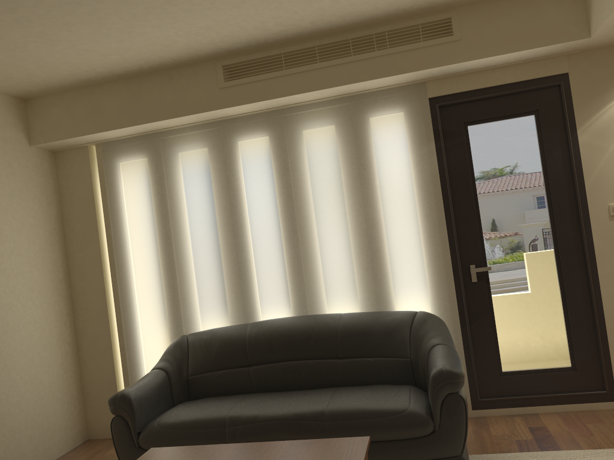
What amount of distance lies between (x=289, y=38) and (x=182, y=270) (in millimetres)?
2079

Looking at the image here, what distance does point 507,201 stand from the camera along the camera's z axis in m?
4.04

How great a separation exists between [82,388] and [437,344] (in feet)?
10.4

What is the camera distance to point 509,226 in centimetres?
404

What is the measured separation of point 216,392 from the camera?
13.0 ft

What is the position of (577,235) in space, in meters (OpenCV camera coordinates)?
(1.99, 0.04, 3.91)

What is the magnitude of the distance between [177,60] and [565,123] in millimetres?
2949

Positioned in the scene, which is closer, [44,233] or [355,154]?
[355,154]

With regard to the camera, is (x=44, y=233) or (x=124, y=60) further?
(x=44, y=233)

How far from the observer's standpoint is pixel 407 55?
3.85 m

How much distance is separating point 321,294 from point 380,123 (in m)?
1.44

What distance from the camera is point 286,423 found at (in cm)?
325

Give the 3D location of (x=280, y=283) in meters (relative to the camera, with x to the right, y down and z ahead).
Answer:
(-0.22, 0.44, 4.34)

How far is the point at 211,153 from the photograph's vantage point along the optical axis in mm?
4470

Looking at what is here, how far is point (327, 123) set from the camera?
168 inches

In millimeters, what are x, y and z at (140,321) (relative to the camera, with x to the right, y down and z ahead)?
(-1441, 797, 4605)

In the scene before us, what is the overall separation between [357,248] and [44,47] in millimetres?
2640

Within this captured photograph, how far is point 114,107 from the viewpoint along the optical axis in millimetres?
4350

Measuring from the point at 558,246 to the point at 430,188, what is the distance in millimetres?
1023

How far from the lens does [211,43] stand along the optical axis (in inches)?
152

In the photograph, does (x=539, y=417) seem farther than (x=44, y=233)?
No
